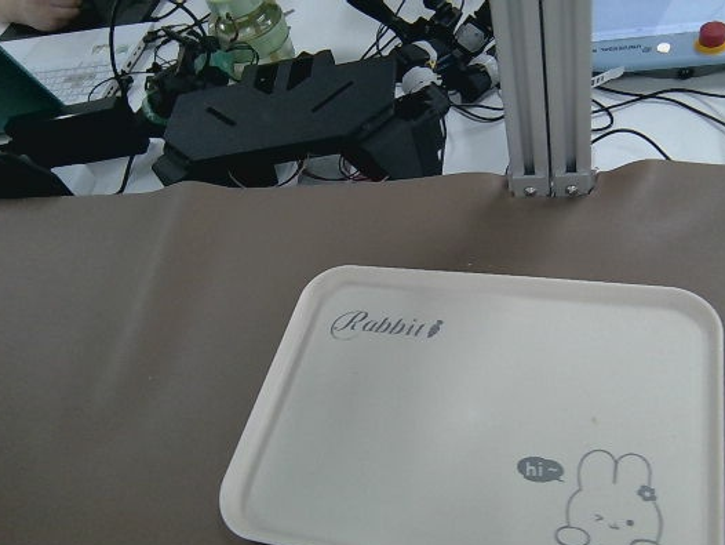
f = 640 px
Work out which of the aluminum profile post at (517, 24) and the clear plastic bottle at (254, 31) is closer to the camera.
aluminum profile post
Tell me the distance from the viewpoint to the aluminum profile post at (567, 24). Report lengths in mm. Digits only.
403
